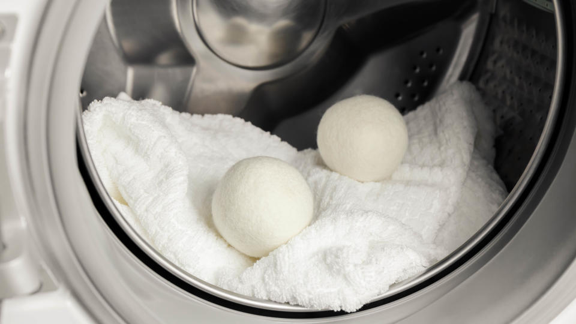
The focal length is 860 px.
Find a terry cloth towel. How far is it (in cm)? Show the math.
Location: (347, 208)
Edges: (101, 178), (497, 208)
Span in the image = √((497 − 101)² + (208 − 178)²) = 397 px
True span ≈ 29.0 cm
Depth = focal length × true span ÷ span in the image = 860 × 29.0 ÷ 397 = 62.8 cm
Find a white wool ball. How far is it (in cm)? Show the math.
Location: (261, 204)
Edges: (219, 231), (304, 179)
Span in the image = √((304 − 219)² + (231 − 179)²) = 100 px
True span ≈ 6.8 cm
Depth = focal length × true span ÷ span in the image = 860 × 6.8 ÷ 100 = 58.5 cm
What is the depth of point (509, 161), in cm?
72.7
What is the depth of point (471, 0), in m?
0.767
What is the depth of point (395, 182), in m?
0.672
